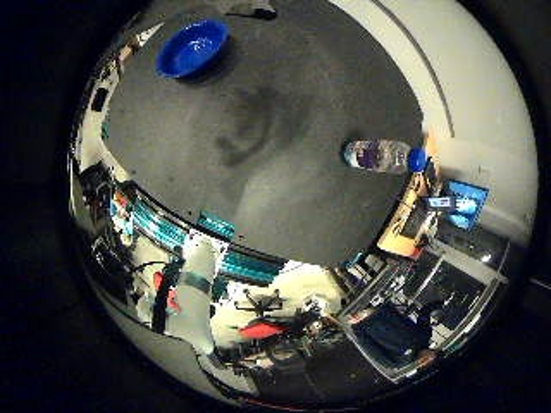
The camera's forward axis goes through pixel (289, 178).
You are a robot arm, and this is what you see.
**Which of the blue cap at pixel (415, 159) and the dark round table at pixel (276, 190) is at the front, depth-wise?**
The blue cap.

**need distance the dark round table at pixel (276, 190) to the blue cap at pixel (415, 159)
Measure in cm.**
28.3 cm.

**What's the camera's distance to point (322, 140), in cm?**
32.8 cm.

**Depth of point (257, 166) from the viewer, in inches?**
11.2 in.

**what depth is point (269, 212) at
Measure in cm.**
30.5 cm.

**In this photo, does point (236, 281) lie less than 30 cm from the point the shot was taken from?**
Nope.

